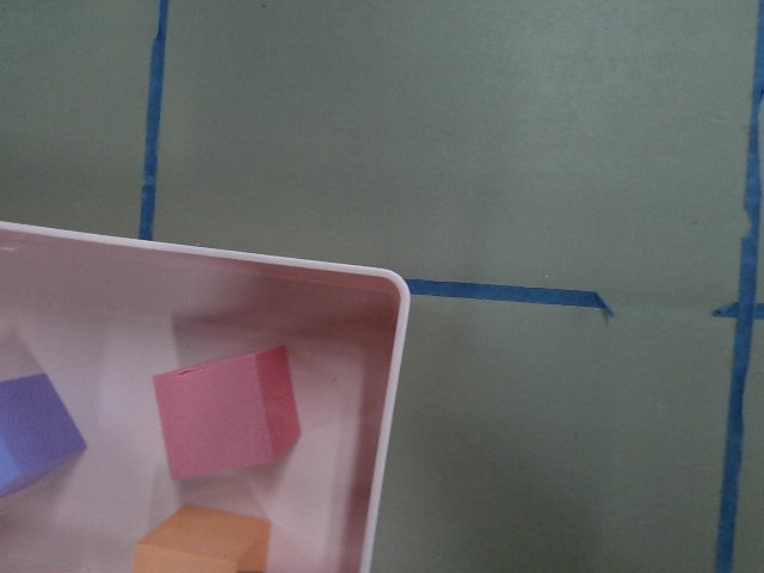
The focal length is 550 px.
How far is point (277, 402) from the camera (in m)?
0.335
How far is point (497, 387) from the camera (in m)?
0.359
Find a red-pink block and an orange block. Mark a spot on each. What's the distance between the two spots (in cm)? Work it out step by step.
Red-pink block: at (227, 411), depth ≈ 31.4 cm
Orange block: at (199, 540), depth ≈ 33.4 cm
Offset in the image plane ≈ 8.6 cm
Depth offset = 33.4 - 31.4 = 2.0 cm
Straight-line distance = √(offset in the image plane² + depth offset²) = √(8.6² + 2.0²) = 8.8 cm
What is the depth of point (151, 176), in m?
0.389
